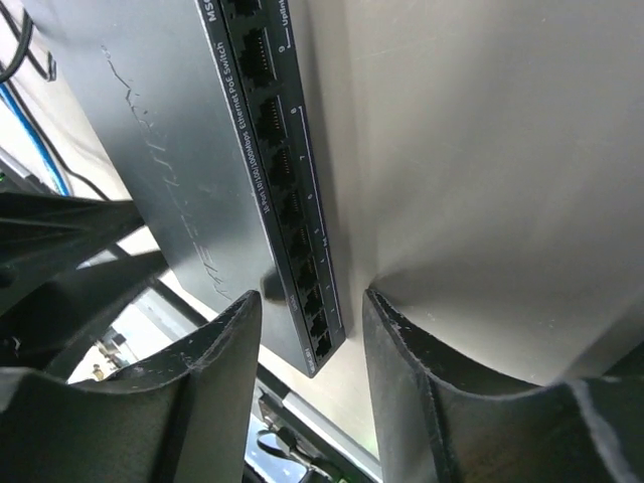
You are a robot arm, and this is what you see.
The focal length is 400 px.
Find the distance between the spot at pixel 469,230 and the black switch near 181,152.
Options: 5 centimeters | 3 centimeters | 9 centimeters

9 centimeters

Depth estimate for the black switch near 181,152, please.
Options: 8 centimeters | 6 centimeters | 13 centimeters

13 centimeters

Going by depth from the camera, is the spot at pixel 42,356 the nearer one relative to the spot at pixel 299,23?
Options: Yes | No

No

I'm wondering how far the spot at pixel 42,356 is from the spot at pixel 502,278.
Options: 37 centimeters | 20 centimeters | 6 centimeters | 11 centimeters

20 centimeters

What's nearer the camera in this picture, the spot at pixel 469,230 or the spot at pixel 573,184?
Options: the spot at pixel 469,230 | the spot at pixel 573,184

the spot at pixel 573,184

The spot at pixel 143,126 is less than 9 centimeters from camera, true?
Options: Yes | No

No

